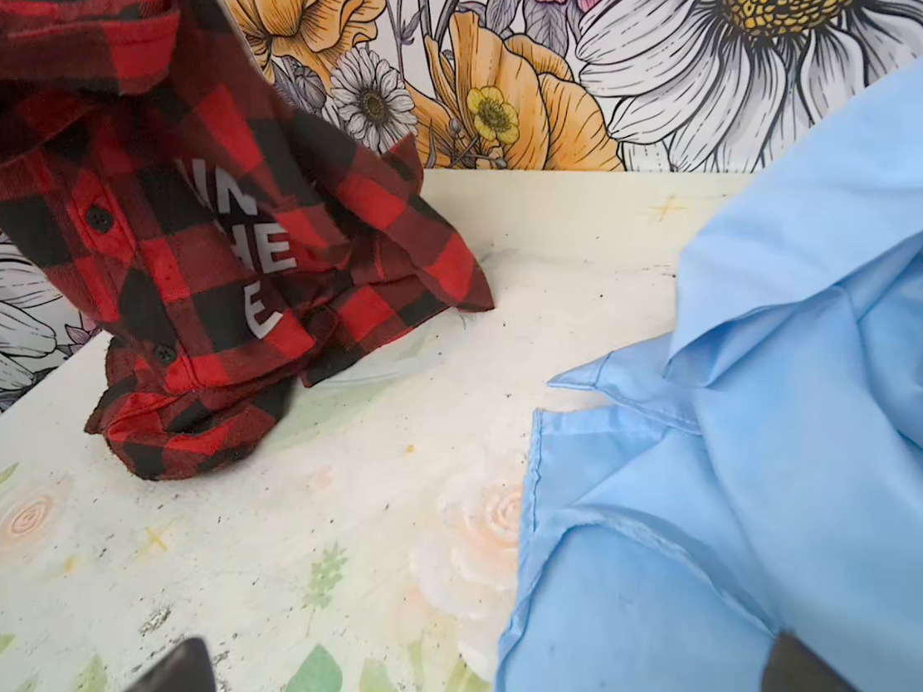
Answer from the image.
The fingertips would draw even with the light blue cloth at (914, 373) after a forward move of 4.5 inches.
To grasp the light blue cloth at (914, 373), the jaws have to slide right.
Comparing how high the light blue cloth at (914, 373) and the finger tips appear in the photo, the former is higher.
